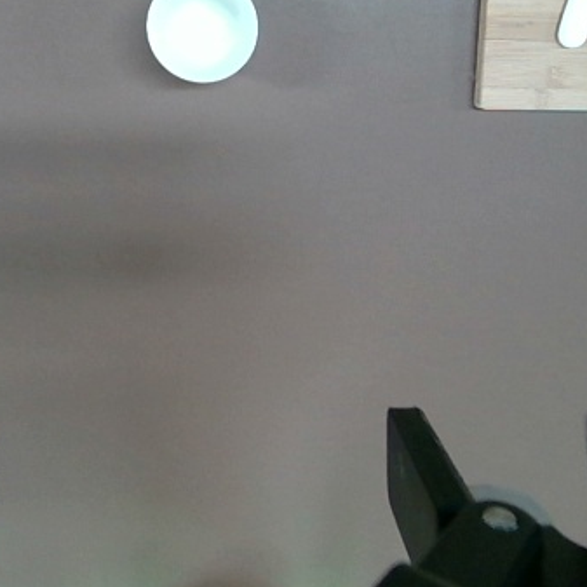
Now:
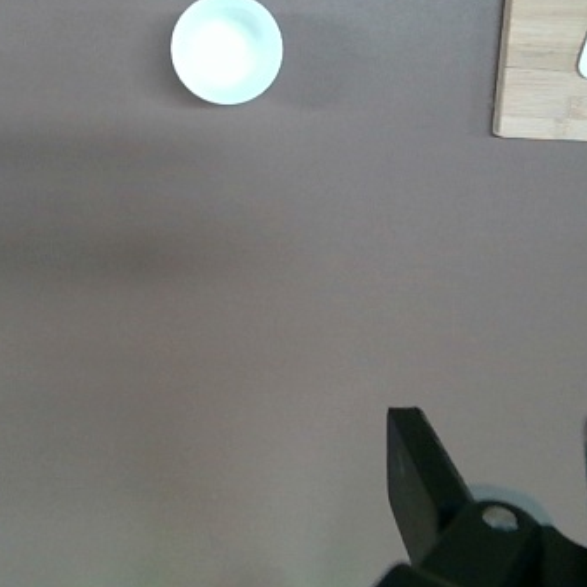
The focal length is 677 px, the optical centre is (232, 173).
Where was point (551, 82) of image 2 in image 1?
[531, 53]
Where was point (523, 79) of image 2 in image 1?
[503, 50]
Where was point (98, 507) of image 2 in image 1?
[94, 491]
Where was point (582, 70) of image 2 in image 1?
[561, 39]
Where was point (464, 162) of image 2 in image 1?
[446, 136]
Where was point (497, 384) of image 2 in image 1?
[487, 357]
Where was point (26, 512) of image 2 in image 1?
[23, 498]
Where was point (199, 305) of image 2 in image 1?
[187, 287]
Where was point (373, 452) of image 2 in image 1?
[365, 428]
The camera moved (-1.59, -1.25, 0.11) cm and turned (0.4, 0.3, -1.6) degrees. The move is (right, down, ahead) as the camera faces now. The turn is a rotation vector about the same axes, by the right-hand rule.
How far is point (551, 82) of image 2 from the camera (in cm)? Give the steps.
In image 1: (531, 53)
Lens distortion: small
With the camera's turn undone = (531, 53) rotated by (-0.4, -0.3, 1.6) degrees = (530, 66)
Shift in x = 530 - 551 = -21 px
Pixels from centre = 530 - 232 = 298 px
Depth = (focal length × move right - pixels from centre × move ahead) / shift = (677 × (-1.59) - 298 × 0.11) / (-21) = (-1076.43 - 32.78) / (-21) = -1109.21 / (-21) = 52.8 cm
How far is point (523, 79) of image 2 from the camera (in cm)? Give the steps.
In image 1: (503, 50)
Lens distortion: small
With the camera's turn undone = (503, 50) rotated by (-0.4, -0.3, 1.6) degrees = (502, 63)
Shift in x = 502 - 523 = -21 px
Pixels from centre = 502 - 232 = 270 px
Depth = (focal length × move right - pixels from centre × move ahead) / shift = (677 × (-1.59) - 270 × 0.11) / (-21) = (-1076.43 - 29.7) / (-21) = -1106.13 / (-21) = 52.7 cm
